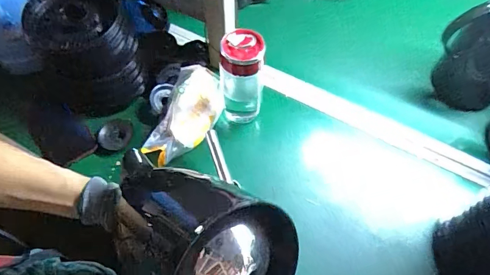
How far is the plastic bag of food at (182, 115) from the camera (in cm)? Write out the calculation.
Endpoints: (209, 70), (160, 166)
Real size: about 18.5 cm
Size in the image = sqrt((209 - 160)^2 + (166 - 70)^2) = 108 px
Focal length: about 380 px
Depth = focal length * real size / size in the image = 380 * 18.5 / 108 = 65.1 cm
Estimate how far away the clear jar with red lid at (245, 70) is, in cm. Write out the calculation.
Endpoints: (243, 28), (240, 123)
Real size: about 15.4 cm
Size in the image = sqrt((243 - 240)^2 + (123 - 28)^2) = 95 px
Depth = focal length * real size / size in the image = 380 * 15.4 / 95 = 61.6 cm
